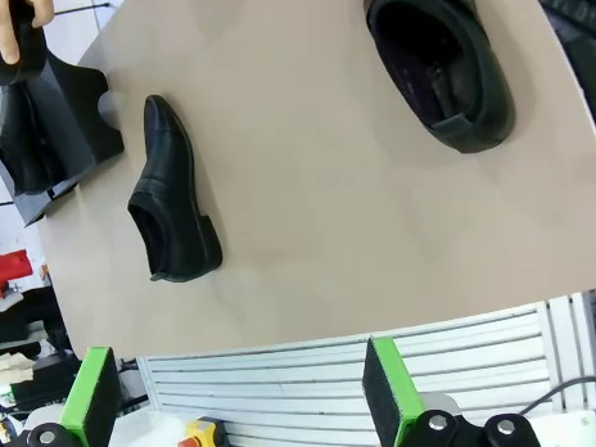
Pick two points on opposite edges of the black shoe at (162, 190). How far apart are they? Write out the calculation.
Real size ≈ 9.7 cm
Edge pixels: (129, 200), (195, 181)
Size in the image = √((195 − 129)² + (200 − 181)²) = 69 px
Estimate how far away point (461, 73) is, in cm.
34.2
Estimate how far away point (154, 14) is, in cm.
66.7
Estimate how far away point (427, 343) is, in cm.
57.6
